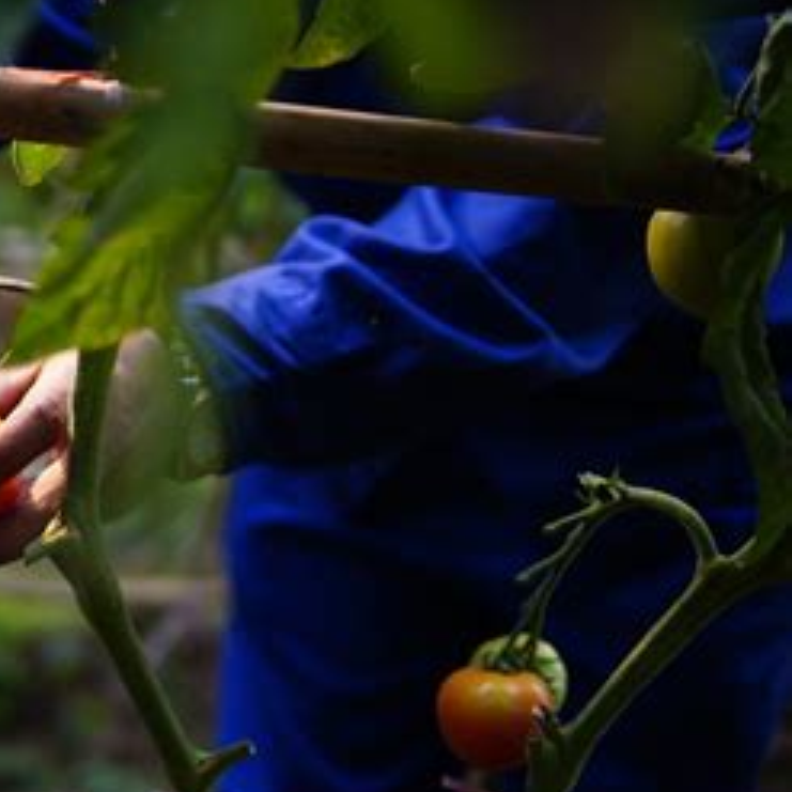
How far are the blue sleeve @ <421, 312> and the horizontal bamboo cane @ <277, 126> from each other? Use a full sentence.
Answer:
The actual distance between the blue sleeve @ <421, 312> and the horizontal bamboo cane @ <277, 126> is close to 2.1 ft.
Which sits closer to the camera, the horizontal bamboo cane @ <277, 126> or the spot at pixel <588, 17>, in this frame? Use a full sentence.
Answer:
For the horizontal bamboo cane @ <277, 126> versus the spot at pixel <588, 17>, closer to the camera is the spot at pixel <588, 17>.
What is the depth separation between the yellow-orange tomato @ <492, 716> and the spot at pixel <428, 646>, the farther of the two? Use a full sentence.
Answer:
Along the optical axis, the spot at pixel <428, 646> is offset behind the yellow-orange tomato @ <492, 716> by 2.1 ft.
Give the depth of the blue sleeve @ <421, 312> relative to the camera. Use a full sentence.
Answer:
The camera is separated from the blue sleeve @ <421, 312> by 6.3 ft.
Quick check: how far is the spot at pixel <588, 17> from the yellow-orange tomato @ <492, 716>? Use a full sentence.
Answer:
The distance of the spot at pixel <588, 17> from the yellow-orange tomato @ <492, 716> is about 2.4 ft.
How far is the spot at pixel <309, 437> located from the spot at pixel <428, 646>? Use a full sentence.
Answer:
A string stretched from the spot at pixel <309, 437> to the spot at pixel <428, 646> would measure 1.1 ft.
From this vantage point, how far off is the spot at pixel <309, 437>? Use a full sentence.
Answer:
The spot at pixel <309, 437> is at a depth of 6.4 ft.
